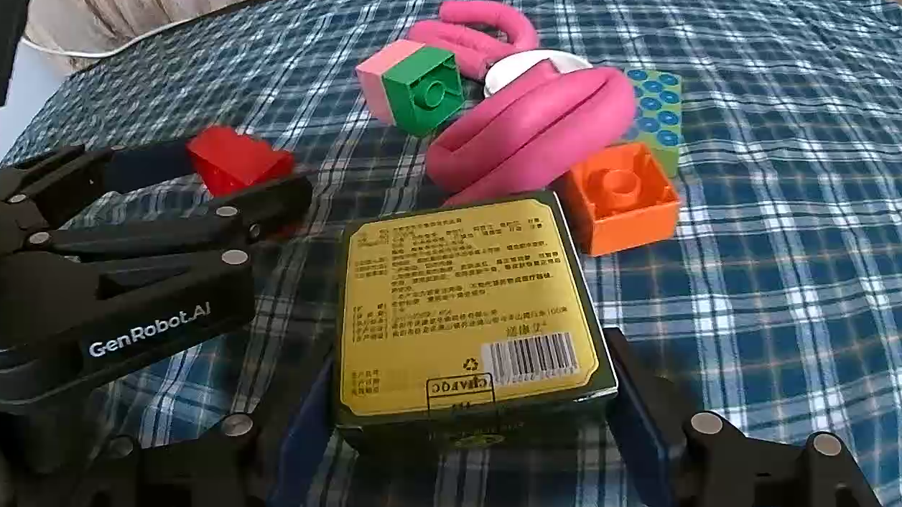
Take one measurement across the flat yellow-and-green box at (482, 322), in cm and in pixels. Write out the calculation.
Real span ≈ 6.1 cm
Edges: (338, 337), (593, 312)
Span in the image = √((593 − 338)² + (337 − 312)²) = 256 px
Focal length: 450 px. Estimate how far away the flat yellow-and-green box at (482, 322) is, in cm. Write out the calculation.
Depth = focal length × real span / span in the image = 450 × 6.1 / 256 = 10.7 cm
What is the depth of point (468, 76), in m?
0.23
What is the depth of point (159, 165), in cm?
15.9
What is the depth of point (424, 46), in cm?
20.4
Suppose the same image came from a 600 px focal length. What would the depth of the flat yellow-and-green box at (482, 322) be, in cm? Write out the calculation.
Depth = focal length × real span / span in the image = 600 × 6.1 / 256 = 14.3 cm
